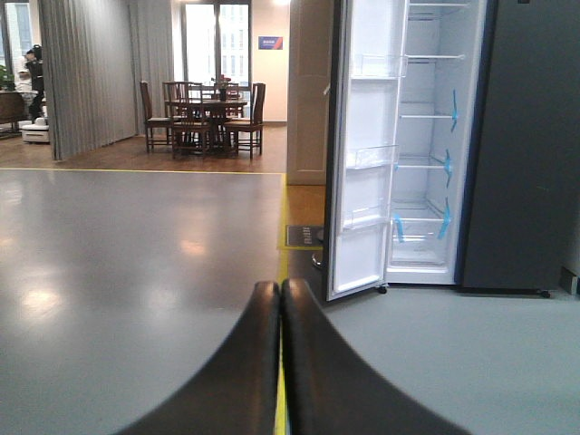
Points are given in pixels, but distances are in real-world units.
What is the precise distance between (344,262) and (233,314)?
0.547 m

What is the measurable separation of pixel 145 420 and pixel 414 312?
2116mm

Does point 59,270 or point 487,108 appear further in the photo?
point 59,270

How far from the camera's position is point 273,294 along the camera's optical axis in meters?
0.105

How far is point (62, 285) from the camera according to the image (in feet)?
7.497

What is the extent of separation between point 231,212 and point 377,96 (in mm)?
1938

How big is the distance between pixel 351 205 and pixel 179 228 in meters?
1.582

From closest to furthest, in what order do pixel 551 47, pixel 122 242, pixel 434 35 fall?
pixel 551 47 → pixel 434 35 → pixel 122 242

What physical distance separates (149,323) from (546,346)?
1.603 metres

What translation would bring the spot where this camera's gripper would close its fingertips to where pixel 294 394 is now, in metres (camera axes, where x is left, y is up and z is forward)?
(-0.002, -0.004, -0.043)

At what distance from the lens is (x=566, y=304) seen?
6.917 feet

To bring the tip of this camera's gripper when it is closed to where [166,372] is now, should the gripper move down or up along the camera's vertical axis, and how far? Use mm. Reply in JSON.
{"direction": "down", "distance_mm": 590}

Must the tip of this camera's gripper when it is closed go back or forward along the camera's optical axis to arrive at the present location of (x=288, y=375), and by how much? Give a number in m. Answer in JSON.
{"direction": "back", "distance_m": 0.028}

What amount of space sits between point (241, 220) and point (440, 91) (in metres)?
1.662

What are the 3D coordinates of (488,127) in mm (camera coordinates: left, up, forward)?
(-928, 308, 2009)

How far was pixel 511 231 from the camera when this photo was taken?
2.121 metres

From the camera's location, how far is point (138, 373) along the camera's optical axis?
1.591 metres

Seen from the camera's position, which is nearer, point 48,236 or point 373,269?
point 373,269

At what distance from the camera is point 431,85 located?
2.508 metres

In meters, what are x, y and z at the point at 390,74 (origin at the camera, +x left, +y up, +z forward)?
(-0.465, 0.511, 1.888)

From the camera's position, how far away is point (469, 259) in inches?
84.94

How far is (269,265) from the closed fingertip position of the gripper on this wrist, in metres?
2.420

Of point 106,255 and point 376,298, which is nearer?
point 376,298

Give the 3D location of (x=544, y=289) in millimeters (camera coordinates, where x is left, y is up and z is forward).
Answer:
(-1287, -452, 2198)

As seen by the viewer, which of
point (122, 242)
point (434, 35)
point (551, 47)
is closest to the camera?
point (551, 47)

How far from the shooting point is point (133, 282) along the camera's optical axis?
232.2 centimetres

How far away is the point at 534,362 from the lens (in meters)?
1.665
